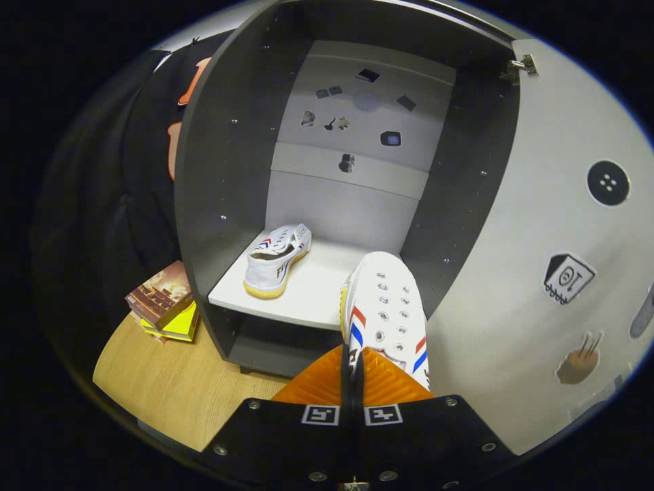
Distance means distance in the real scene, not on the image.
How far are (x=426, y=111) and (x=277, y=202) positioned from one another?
0.41 m

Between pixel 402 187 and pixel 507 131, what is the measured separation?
0.29 m

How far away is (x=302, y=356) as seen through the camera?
396 millimetres

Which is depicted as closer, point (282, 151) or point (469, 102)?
point (469, 102)

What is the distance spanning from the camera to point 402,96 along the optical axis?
0.35 meters

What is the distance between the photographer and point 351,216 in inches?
19.68

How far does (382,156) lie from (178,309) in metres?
0.64

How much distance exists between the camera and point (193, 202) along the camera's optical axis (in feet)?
0.74

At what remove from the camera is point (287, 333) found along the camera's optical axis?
0.45 metres

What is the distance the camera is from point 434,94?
33.6 centimetres

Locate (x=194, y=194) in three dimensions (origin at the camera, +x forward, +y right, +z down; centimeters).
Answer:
(22.2, -15.6, -6.8)

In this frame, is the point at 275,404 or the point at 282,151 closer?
the point at 275,404

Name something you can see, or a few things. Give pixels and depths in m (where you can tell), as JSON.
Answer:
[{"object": "cabinet door", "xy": [545, 226]}, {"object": "shoe cabinet", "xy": [232, 171], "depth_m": 0.298}]

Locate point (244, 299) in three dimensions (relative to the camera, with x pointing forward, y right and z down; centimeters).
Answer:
(29.6, -11.9, 8.5)

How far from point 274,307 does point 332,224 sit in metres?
0.28

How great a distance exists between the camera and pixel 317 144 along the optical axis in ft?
1.40

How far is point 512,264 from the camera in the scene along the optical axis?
6.52 inches

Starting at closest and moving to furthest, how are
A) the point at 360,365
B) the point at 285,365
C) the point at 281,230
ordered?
the point at 360,365 < the point at 285,365 < the point at 281,230
